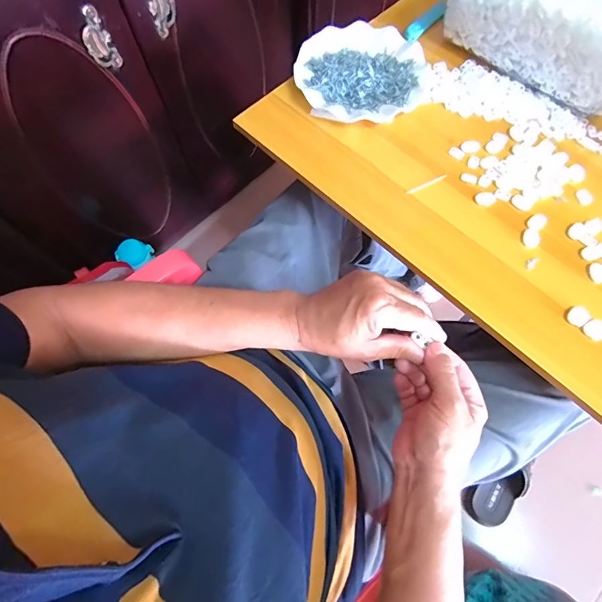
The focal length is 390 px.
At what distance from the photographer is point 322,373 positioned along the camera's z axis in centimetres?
47.8

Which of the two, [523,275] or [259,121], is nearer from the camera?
[523,275]

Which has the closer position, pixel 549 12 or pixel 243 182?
pixel 549 12

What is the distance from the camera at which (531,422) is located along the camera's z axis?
17.31 inches

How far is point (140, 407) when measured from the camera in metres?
0.279

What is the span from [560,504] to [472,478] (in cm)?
68.4

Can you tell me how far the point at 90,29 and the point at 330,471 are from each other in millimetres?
661

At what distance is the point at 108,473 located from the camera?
0.735 ft

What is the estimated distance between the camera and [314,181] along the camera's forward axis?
0.513m

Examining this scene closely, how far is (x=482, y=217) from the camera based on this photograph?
478mm

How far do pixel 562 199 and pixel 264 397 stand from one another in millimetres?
438

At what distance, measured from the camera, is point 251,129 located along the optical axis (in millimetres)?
542

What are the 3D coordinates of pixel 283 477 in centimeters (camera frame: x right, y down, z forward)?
(-1.3, 13.7, 30.2)

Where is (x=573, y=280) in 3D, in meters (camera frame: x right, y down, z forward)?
(0.310, -0.023, 0.441)

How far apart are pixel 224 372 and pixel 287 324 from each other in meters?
0.074

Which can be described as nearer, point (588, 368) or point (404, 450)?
point (404, 450)

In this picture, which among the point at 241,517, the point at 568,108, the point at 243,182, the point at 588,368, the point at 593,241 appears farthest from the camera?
the point at 243,182

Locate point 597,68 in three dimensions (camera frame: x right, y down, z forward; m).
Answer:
(0.360, -0.282, 0.470)

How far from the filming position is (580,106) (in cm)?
51.5

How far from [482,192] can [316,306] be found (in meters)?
0.289

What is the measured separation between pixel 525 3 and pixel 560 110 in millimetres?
142

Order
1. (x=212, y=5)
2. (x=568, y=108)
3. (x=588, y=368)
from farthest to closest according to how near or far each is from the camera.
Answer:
1. (x=212, y=5)
2. (x=568, y=108)
3. (x=588, y=368)

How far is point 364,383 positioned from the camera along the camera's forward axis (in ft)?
1.673
